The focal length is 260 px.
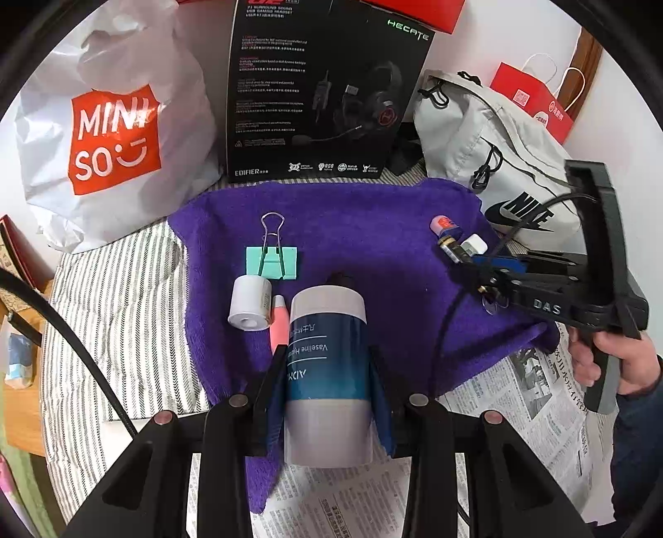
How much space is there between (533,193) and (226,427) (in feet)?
1.38

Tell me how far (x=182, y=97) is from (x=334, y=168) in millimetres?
210

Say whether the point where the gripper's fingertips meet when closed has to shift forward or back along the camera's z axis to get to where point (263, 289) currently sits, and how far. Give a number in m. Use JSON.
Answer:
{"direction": "forward", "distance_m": 0.040}

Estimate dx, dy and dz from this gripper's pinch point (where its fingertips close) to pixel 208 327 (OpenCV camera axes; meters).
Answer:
(-0.073, -0.010, 0.013)

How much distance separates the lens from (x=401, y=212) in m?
0.28

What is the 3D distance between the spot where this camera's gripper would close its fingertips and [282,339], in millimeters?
48

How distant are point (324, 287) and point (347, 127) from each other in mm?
236

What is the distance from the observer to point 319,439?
0.08m

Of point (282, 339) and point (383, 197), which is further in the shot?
point (383, 197)

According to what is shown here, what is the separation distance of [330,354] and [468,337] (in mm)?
178

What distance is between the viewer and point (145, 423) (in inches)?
4.88

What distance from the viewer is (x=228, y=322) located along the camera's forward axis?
0.17 metres

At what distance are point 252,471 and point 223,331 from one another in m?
0.09

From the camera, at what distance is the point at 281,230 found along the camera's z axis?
0.770 feet

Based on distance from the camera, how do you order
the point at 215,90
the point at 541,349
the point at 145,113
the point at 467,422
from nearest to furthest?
the point at 467,422, the point at 145,113, the point at 215,90, the point at 541,349

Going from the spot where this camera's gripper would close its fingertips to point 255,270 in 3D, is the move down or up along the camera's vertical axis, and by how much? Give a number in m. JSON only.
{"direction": "up", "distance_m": 0.048}

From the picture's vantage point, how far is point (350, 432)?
0.08m

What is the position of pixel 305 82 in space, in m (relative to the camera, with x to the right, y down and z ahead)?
(-0.022, -0.204, 0.191)

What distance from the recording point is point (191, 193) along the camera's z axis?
232 millimetres

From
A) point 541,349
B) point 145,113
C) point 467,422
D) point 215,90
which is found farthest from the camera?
point 541,349

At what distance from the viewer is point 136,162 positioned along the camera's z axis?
13.6 cm

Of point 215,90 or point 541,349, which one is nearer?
point 215,90

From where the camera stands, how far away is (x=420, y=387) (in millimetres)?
177

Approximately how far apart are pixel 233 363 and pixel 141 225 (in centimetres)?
18.1

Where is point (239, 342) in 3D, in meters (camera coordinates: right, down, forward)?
(-0.062, 0.039, 0.169)

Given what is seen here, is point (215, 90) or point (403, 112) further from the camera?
point (403, 112)

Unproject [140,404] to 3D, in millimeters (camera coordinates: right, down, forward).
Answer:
(-135, 84, 132)
